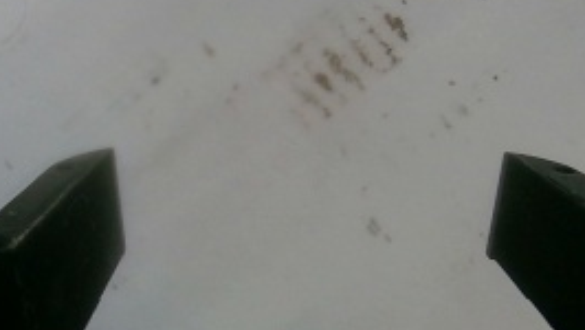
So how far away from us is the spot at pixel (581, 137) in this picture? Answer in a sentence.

Along the camera's viewing axis, the spot at pixel (581, 137) is 25.0 cm out.

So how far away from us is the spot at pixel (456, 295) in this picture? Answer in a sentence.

Along the camera's viewing axis, the spot at pixel (456, 295) is 26.1 cm out.

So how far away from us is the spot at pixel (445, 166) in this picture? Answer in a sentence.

Along the camera's viewing axis, the spot at pixel (445, 166) is 25.1 cm out.

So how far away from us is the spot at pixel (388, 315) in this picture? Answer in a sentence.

Along the camera's viewing axis, the spot at pixel (388, 315) is 26.2 cm out.

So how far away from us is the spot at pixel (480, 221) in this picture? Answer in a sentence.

Along the camera's viewing axis, the spot at pixel (480, 221) is 25.5 cm out.

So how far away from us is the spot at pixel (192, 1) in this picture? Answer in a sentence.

Along the camera's viewing axis, the spot at pixel (192, 1) is 23.8 cm out.

